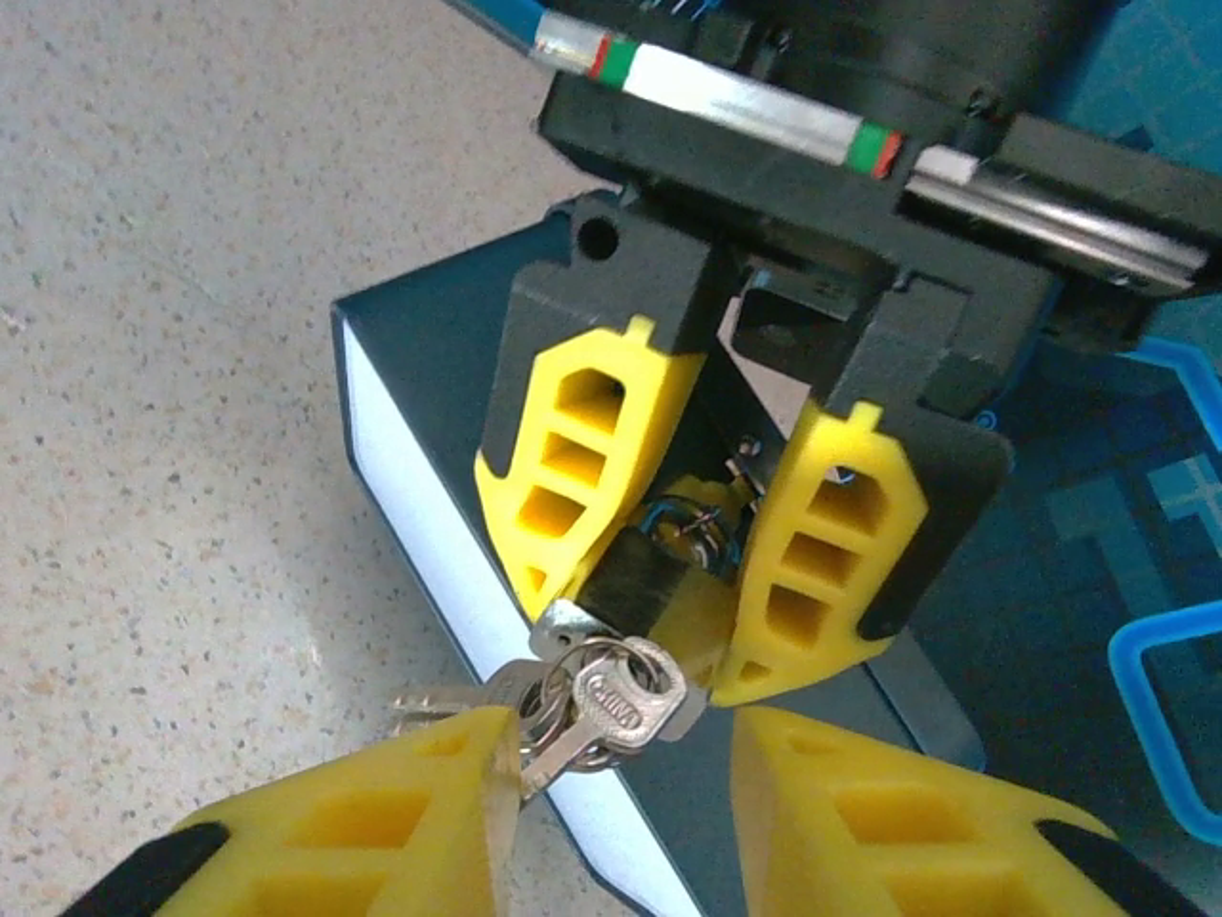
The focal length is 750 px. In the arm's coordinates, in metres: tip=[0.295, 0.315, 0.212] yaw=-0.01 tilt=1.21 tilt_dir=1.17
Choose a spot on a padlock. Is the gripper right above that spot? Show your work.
Padlock: at (636, 570)
Where the gripper would land: (135, 866)
Offset right in the picture ~ 0.015 m
Offset up in the picture ~ 0.033 m
Picture right, in the arm's axes = (cos(yaw), sin(yaw)) = (cos(-0.01), sin(-0.01)) = (1.000, -0.010)
Picture up, in the arm's axes = (-sin(yaw), cos(yaw)) = (0.010, 1.000)
Move = offset right * picture right + offset up * picture up = 0.015 * (1.000, -0.010) + 0.033 * (0.010, 1.000) = (0.015, 0.033) m
New position = tip + move = (0.295, 0.315) + (0.015, 0.033) = (0.310, 0.348) m
Distance to move = sqrt(0.015**2 + 0.033**2) = 0.036 m
Lined up (within 0.02 m)? 0.036 >= 0.02, so no
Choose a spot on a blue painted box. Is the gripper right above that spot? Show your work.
Blue painted box: at (411, 440)
Where the gripper would land: (135, 866)
Offset right in the picture ~ -0.001 m
Offset up in the picture ~ 0.084 m
Picture right, in the arm's axes = (cos(yaw), sin(yaw)) = (cos(-0.01), sin(-0.01)) = (1.000, -0.010)
Picture up, in the arm's axes = (-sin(yaw), cos(yaw)) = (0.010, 1.000)
Move = offset right * picture right + offset up * picture up = -0.001 * (1.000, -0.010) + 0.084 * (0.010, 1.000) = (0.000, 0.084) m
New position = tip + move = (0.295, 0.315) + (0.000, 0.084) = (0.295, 0.399) m
Distance to move = sqrt(0.000**2 + 0.084**2) = 0.084 m
Lined up (within 0.02 m)? 0.084 >= 0.02, so no
